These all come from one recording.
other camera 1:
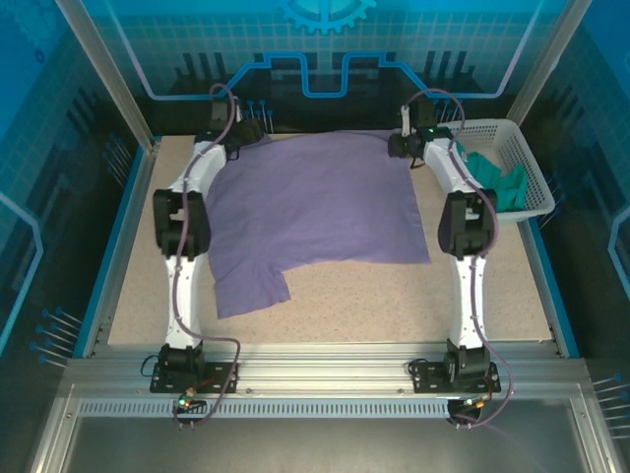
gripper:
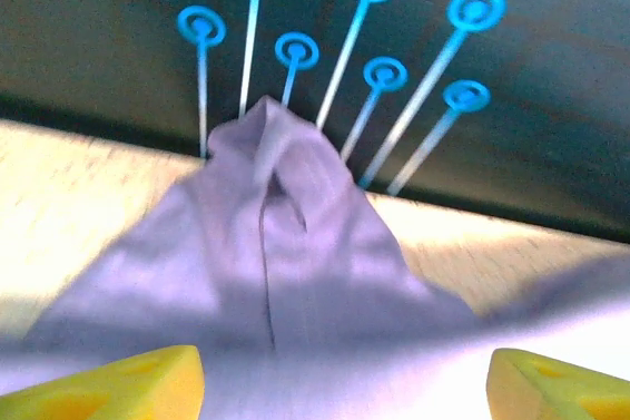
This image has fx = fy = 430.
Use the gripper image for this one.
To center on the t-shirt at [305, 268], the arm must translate left.
